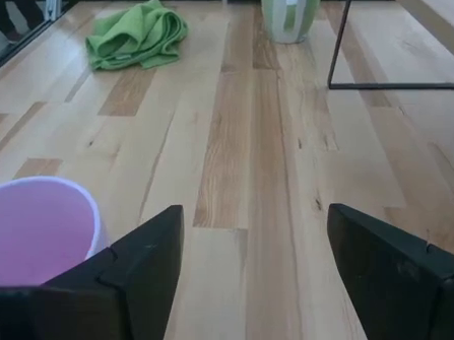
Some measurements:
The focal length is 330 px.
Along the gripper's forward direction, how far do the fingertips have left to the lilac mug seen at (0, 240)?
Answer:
Around 61 mm to go.
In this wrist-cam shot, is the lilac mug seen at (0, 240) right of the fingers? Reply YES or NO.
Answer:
NO
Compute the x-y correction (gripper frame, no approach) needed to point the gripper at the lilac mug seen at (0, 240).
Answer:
It's 137 mm to the left and 52 mm down.
